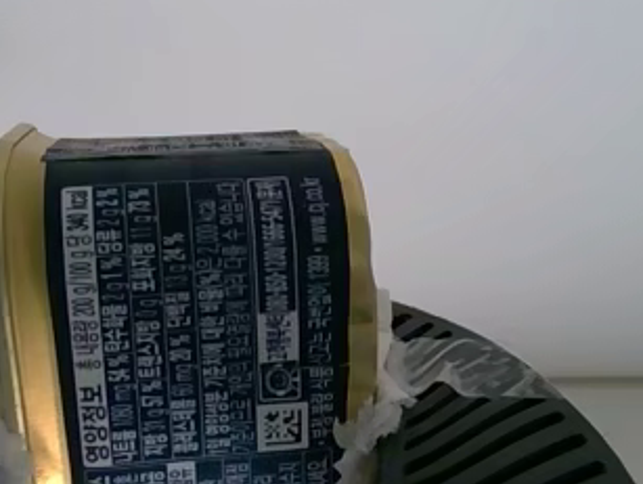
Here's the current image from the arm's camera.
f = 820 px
i need the depth for pixel (158, 438)
Report lengths in cm.
10.0

What's the as-the-crow-flies distance from pixel (269, 269) to pixel (139, 455) (cm)?
2.8

Which is the more distant of pixel (614, 378) and pixel (139, 455)?
pixel (614, 378)

is the camera less than 4 centimetres away from pixel (344, 399)
Yes or no?
no

Could you estimate how far pixel (269, 269) is from the camera (cm)?
10.0

